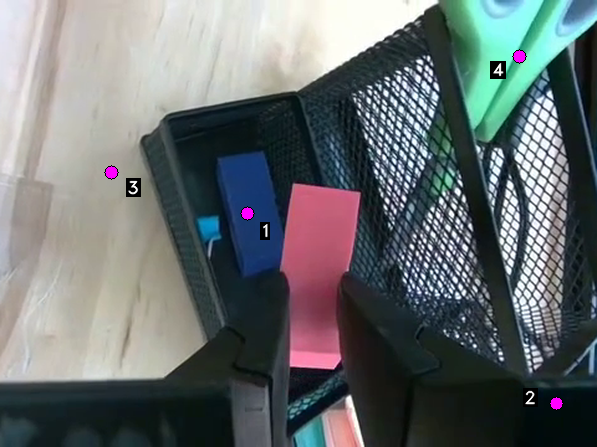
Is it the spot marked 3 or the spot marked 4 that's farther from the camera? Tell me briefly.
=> Looks like the spot marked 3.
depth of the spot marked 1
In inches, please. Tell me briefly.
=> Roughly 6.3 in.
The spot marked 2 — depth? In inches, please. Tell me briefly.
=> 1.5 in from the camera.
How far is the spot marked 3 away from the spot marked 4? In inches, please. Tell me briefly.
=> Looks like 5.3 in.
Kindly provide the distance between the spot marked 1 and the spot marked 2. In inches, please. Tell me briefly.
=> That's roughly 5.1 in.
